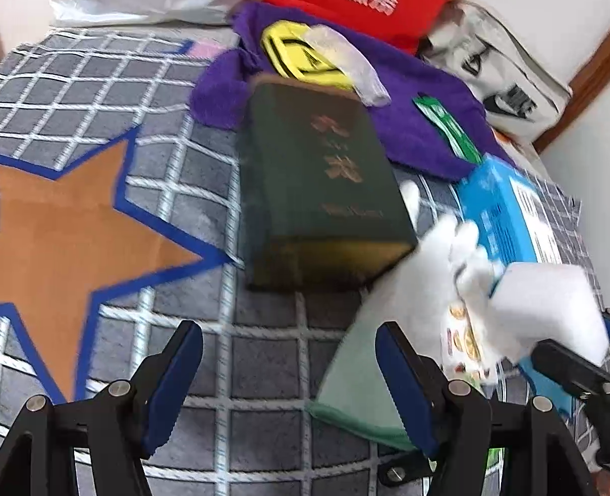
Which of the point at column 446, row 400 or the point at column 135, row 258 is the shorter distance from the camera? Tell me briefly.
Answer:
The point at column 446, row 400 is closest.
Which of the point at column 192, row 196 or the point at column 523, row 316 is the shorter distance from the camera? Tell me briefly.
Answer:
The point at column 523, row 316 is closest.
Please verify whether the lens is less than 10 cm from the point at column 418, row 480.
Answer:
no
depth from camera for the point at column 220, row 292
(Unit: centimetres) Tell me briefly.
Answer:
Somewhere near 15.9 cm.
Where along the depth axis is the point at column 115, row 199, counting from the camera in centimetres? Tell me briefly.
Answer:
I'd say 15.6 cm.
